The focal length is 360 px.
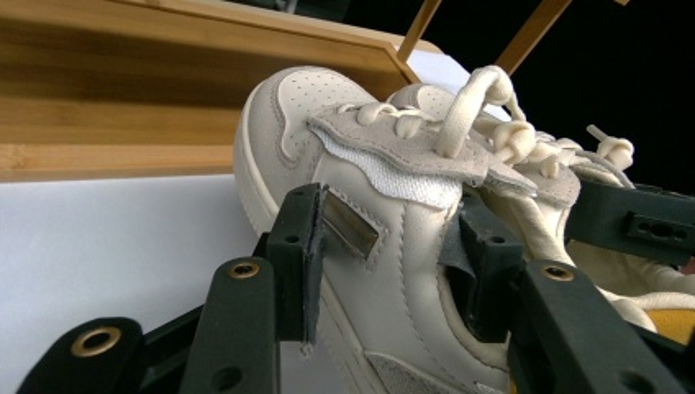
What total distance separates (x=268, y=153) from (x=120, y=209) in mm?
130

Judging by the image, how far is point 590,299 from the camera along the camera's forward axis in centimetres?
6.3

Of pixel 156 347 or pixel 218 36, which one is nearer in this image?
pixel 156 347

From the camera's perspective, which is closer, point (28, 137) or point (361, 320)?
point (361, 320)

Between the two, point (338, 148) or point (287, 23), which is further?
point (287, 23)

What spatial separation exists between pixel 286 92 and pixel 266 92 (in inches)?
0.40

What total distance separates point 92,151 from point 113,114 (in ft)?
0.142

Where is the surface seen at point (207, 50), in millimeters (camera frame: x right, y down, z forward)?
(-130, -136, 328)

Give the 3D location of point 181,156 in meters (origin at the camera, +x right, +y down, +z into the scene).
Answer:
(-0.110, -0.027, 0.234)

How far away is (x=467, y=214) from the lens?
0.296 feet

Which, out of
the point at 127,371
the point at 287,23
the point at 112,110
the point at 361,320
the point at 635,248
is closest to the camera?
the point at 127,371

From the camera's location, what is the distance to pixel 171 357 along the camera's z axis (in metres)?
0.064

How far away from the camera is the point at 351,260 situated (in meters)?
0.095

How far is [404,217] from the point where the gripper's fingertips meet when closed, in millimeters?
24

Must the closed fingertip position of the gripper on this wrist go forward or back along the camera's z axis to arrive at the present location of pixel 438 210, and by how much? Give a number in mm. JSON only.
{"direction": "back", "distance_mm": 24}

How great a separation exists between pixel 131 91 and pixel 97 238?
12.5 centimetres

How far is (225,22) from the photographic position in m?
0.371

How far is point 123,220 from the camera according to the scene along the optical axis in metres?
0.202

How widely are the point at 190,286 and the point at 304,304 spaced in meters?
0.142

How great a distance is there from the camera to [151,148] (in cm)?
22.9

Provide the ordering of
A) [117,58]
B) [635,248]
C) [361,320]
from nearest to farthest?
[361,320]
[635,248]
[117,58]

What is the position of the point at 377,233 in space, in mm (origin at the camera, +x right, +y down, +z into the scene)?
(8, 9, 91)

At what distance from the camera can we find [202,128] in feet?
0.868

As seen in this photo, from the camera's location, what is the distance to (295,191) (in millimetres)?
96

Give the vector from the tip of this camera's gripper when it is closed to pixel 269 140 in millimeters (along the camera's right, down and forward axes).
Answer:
(-38, -28, 16)

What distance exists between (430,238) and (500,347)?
0.029 m

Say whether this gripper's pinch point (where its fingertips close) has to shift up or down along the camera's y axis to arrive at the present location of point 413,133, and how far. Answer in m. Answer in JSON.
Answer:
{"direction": "up", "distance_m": 0.026}
